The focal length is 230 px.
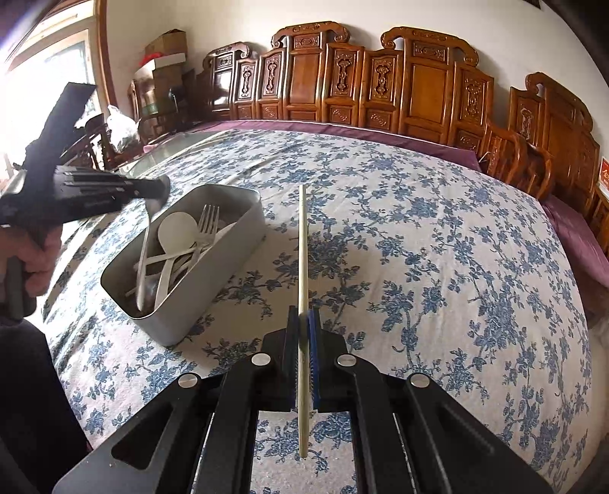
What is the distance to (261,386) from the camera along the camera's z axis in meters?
0.070

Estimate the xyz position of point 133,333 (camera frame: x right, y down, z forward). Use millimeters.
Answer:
(-188, 86, 200)

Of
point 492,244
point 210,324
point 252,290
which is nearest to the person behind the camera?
point 210,324

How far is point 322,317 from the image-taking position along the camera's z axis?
21.4 cm

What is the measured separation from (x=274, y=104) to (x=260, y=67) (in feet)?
1.043

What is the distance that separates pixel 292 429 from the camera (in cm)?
14.2

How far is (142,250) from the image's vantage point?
0.229 metres

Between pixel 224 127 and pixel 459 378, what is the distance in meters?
1.577

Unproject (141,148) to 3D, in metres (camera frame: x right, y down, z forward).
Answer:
(-1.234, -0.826, 1.339)

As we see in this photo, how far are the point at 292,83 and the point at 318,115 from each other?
28.1 centimetres

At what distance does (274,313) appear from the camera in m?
0.219

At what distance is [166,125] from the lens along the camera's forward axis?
1.397 metres

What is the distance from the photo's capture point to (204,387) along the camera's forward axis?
67 mm

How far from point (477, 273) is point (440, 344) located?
0.122 meters

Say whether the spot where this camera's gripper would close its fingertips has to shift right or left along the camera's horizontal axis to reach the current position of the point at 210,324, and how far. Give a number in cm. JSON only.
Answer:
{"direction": "left", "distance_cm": 9.2}

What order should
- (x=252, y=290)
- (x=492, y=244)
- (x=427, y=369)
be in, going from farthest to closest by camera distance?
1. (x=492, y=244)
2. (x=252, y=290)
3. (x=427, y=369)

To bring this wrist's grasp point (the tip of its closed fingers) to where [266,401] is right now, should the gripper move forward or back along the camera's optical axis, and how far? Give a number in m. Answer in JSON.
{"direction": "back", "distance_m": 0.064}

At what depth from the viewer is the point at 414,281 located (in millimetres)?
235

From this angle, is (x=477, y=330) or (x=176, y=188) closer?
(x=477, y=330)

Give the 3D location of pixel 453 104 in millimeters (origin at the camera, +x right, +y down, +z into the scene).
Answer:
(728, -738, 782)

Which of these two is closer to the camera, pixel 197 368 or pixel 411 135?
pixel 197 368

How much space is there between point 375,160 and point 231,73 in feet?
5.049

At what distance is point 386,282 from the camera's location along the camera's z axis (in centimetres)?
23.8

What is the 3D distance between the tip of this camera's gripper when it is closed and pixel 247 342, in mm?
95

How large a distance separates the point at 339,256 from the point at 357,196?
0.138m

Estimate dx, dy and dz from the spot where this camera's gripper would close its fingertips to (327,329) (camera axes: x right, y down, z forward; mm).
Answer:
(21, 30, 75)

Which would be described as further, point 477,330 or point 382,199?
point 382,199
